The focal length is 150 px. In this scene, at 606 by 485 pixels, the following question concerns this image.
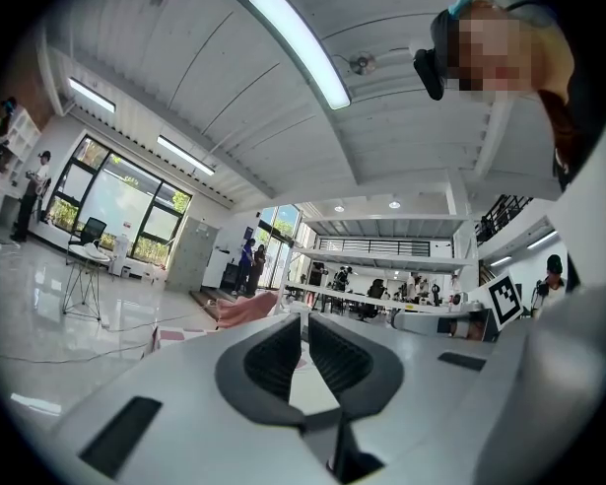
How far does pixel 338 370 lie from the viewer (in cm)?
6.4

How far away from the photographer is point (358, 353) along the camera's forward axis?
5.9 cm

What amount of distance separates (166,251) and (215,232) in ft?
4.855

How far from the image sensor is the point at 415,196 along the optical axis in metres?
5.428

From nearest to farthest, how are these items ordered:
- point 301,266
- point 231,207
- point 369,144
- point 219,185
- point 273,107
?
point 273,107, point 369,144, point 219,185, point 231,207, point 301,266

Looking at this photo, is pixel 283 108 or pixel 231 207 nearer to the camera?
pixel 283 108

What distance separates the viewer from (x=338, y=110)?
1.369m

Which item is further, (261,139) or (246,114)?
(261,139)

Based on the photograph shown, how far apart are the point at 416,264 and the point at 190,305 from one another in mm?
3835

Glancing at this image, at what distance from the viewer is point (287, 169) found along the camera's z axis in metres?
2.607

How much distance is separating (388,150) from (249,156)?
228.5 centimetres

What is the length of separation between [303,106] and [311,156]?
82.6 cm

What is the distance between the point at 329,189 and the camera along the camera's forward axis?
8.805 feet

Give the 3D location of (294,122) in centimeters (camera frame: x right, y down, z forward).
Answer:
(-11.6, -158.2, 165.0)

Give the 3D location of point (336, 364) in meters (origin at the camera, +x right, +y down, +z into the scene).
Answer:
(0.018, 0.066, 0.066)

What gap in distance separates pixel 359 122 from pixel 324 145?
60.3cm

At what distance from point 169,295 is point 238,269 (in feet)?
6.376

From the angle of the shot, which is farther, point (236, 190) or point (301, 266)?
point (301, 266)

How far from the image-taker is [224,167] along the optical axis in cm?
283.7

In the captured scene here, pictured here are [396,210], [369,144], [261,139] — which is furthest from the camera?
[396,210]

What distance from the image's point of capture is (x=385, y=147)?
1.683m

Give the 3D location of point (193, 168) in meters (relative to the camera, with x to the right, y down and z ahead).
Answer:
(-2.703, -1.843, 2.968)

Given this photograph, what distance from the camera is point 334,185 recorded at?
2.632 meters
